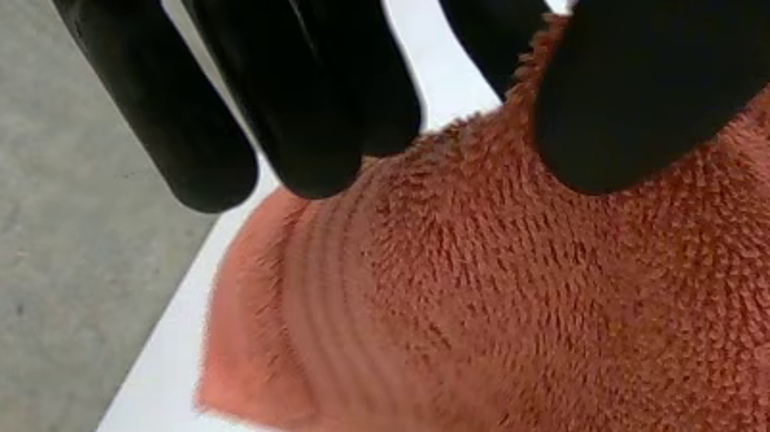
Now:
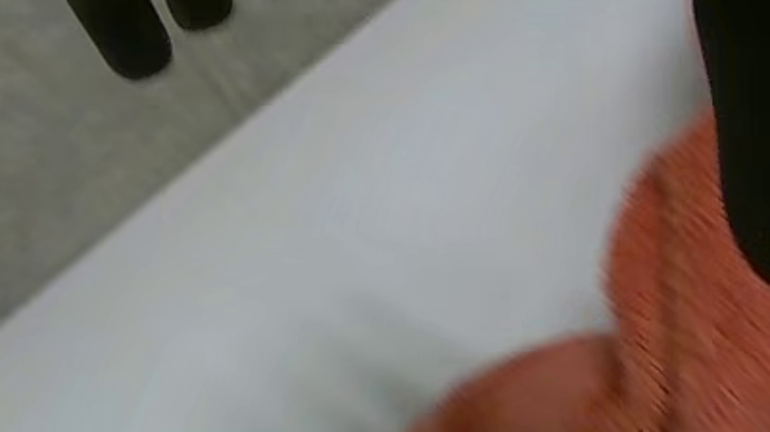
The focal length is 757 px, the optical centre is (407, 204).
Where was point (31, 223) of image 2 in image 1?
[100, 316]
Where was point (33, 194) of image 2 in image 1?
[94, 289]
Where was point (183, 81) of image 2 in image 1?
hidden
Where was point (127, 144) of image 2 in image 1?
[158, 217]
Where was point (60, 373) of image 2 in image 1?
out of view
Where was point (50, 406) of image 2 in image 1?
out of view
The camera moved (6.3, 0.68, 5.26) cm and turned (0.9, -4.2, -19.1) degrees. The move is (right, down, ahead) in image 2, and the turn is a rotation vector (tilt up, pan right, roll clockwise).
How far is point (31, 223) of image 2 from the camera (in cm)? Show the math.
Same point in image 1: (100, 316)
Lens distortion: small
With the camera's turn undone = (100, 316) rotated by (-0.9, 4.2, 19.1) degrees = (141, 230)
Shift in x = 141 − 31 = 110 px
Pixels from centre = 141 − 407 = -266 px
Depth = (focal length × move right − pixels from centre × move ahead) ÷ shift = (757 × 6.3 − (-266) × 5.26) ÷ 110 = (4769.1 − (-1399.16)) ÷ 110 = 6168.26 ÷ 110 = 56.1 cm
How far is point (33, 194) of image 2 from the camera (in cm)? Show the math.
Same point in image 1: (94, 289)
Lens distortion: small
With the camera's turn undone = (94, 289) rotated by (-0.9, 4.2, 19.1) degrees = (144, 203)
Shift in x = 144 − 33 = 111 px
Pixels from centre = 144 − 407 = -263 px
Depth = (focal length × move right − pixels from centre × move ahead) ÷ shift = (757 × 6.3 − (-263) × 5.26) ÷ 111 = (4769.1 − (-1383.38)) ÷ 111 = 6152.48 ÷ 111 = 55.4 cm
